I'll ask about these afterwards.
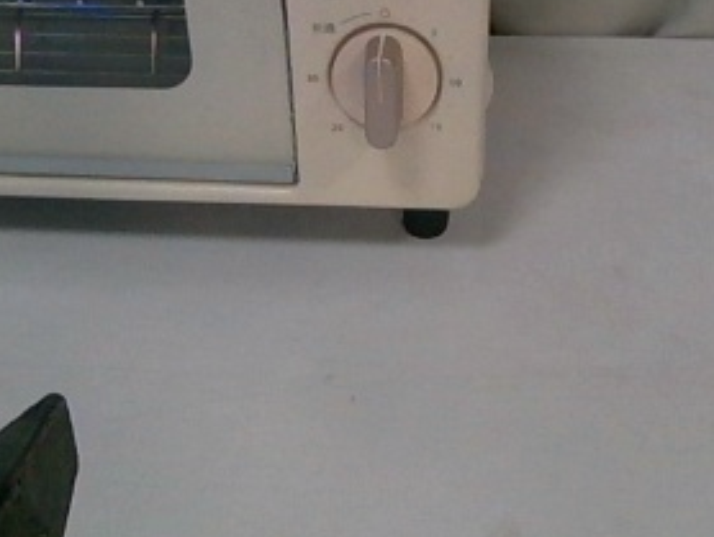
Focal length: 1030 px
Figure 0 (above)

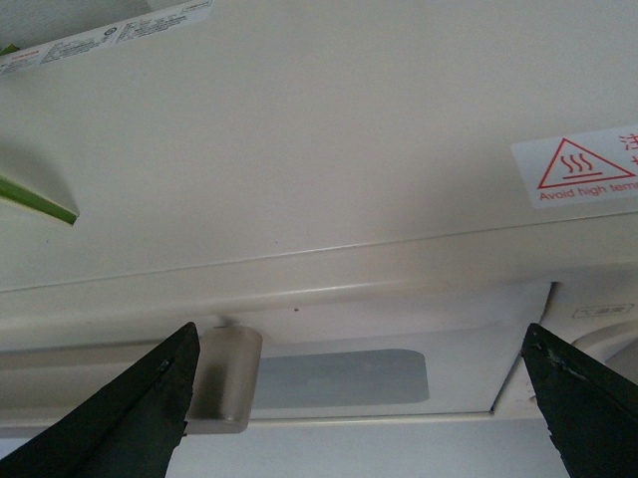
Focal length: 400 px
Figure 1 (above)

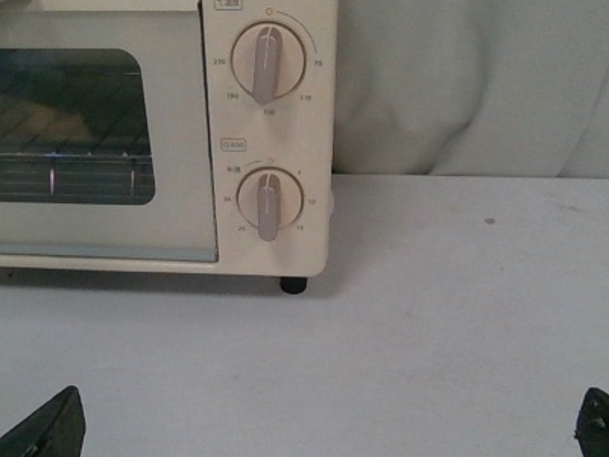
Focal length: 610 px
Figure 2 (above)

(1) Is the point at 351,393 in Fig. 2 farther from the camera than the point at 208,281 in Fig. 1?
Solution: Yes
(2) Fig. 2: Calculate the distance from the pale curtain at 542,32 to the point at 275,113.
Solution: 11.1 inches
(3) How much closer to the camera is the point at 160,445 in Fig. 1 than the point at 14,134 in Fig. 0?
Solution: 11.0 inches
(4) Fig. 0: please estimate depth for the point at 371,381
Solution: 13.1 inches
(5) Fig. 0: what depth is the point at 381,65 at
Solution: 12.2 inches
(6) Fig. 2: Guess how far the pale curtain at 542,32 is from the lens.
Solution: 19.2 inches
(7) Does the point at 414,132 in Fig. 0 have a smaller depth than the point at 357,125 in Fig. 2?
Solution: Yes
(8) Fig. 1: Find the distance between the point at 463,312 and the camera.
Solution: 4.0 inches
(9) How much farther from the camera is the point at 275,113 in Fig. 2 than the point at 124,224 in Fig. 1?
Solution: 7.3 inches
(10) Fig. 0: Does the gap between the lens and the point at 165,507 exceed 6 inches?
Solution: Yes
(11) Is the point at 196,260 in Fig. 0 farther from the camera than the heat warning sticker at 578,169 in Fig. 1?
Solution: Yes
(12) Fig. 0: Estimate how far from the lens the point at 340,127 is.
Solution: 13.5 inches
